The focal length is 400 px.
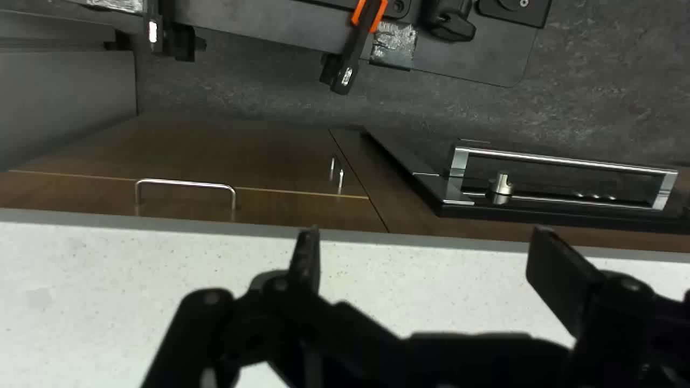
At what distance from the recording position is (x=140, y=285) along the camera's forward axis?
347mm

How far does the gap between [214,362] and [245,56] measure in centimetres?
115.1

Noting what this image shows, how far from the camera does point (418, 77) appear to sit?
120.4cm

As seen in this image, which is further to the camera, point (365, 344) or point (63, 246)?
point (63, 246)

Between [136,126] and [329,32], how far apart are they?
58.3 cm

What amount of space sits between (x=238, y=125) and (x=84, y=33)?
1.264ft

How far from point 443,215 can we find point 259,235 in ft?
0.86

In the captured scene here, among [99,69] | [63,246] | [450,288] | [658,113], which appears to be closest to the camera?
[63,246]

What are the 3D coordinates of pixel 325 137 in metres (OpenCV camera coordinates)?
(-0.052, -0.140, 0.958)

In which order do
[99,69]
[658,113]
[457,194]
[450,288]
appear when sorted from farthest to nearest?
[658,113] → [99,69] → [457,194] → [450,288]

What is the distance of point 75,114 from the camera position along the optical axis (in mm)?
795

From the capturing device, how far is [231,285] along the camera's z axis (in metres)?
0.36

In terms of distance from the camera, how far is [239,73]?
1.13m

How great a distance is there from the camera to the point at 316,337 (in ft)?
0.30

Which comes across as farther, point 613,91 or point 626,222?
point 613,91

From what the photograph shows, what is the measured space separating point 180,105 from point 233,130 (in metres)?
0.34

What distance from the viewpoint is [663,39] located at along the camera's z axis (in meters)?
1.28

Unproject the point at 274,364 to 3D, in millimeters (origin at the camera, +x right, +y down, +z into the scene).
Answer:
(-22, 50, 116)

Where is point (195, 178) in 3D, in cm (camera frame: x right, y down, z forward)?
(-21.0, -2.4, 55.0)

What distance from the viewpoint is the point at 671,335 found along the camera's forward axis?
0.365 ft

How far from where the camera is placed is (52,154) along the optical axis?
568 millimetres

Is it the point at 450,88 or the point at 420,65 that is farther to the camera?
the point at 450,88

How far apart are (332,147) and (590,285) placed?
2.474 ft
